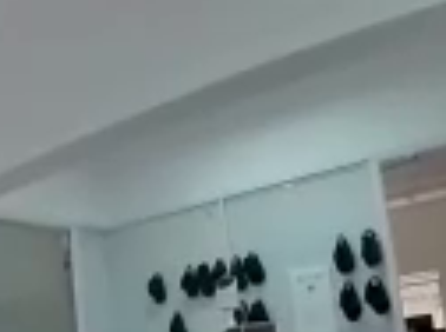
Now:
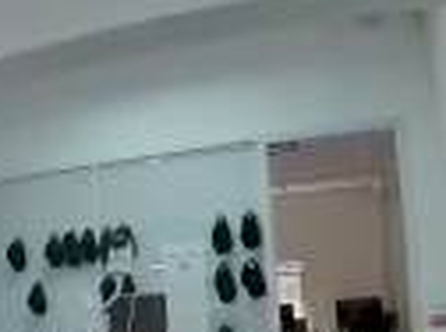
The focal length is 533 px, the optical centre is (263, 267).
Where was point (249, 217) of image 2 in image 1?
[368, 235]
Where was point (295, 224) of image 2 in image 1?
[423, 234]
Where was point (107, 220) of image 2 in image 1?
[235, 250]
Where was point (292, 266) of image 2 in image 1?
[426, 276]
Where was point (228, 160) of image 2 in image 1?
[342, 182]
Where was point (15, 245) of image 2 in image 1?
[155, 280]
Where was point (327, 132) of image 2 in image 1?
[438, 144]
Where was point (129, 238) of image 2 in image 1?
[256, 265]
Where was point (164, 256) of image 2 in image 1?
[291, 279]
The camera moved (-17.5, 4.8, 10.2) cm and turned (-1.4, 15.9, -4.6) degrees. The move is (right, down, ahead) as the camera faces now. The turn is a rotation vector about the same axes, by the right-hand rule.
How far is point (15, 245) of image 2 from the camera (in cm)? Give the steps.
Same point in image 1: (155, 280)
Lens distortion: too large to triangulate
Depth by eye ≈ 382.3 cm
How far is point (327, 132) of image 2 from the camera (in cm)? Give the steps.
Same point in image 1: (438, 144)
Lens distortion: too large to triangulate
Depth by eye ≈ 341.5 cm
